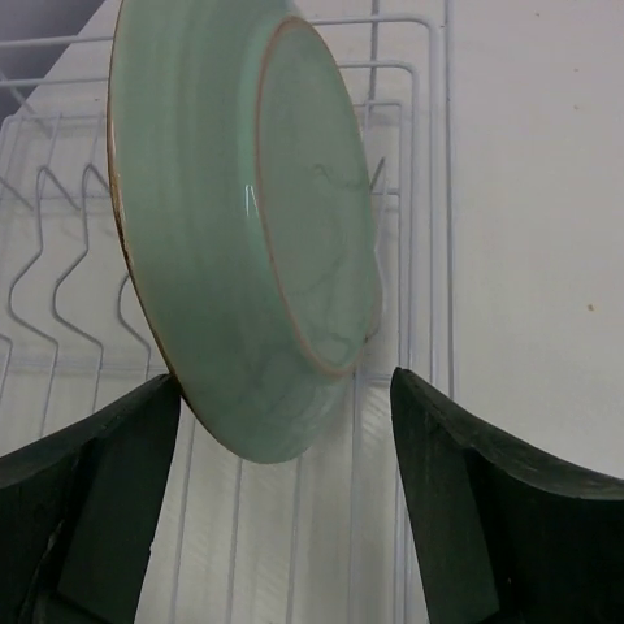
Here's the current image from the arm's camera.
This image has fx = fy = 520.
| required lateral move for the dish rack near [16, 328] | Left. |
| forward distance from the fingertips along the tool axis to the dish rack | 12.8 cm. |
